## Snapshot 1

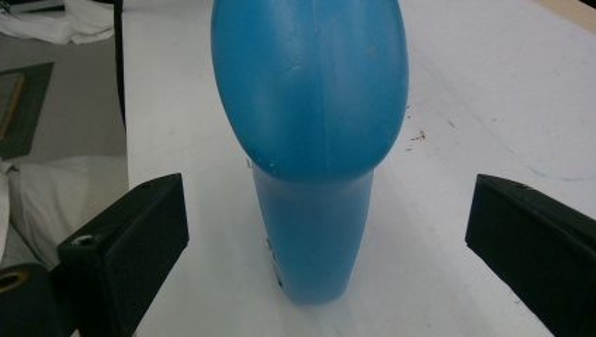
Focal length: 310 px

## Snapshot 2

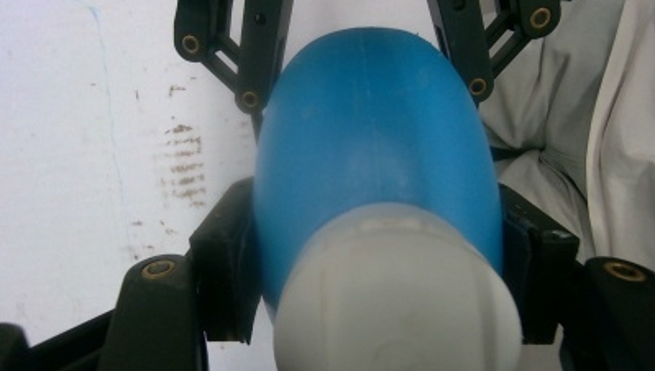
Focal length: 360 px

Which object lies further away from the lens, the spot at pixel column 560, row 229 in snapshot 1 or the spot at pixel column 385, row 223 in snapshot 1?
the spot at pixel column 385, row 223 in snapshot 1
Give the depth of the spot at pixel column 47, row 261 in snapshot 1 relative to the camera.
about 14.3 in
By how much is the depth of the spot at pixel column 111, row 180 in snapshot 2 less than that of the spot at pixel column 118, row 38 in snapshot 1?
3.0 in
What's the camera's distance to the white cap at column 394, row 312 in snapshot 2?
about 2.0 in
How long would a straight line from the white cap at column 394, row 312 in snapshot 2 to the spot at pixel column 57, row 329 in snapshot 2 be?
about 16.1 in
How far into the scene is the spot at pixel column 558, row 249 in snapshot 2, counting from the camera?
about 2.6 in
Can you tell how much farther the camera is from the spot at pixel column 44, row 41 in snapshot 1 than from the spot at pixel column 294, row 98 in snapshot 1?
about 59.7 in
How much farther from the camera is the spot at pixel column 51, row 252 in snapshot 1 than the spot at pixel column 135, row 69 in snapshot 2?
2.3 in
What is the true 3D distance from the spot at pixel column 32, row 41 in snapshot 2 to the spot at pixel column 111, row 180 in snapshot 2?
about 5.2 in
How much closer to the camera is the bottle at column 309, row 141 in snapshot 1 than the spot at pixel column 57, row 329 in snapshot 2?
10.6 in
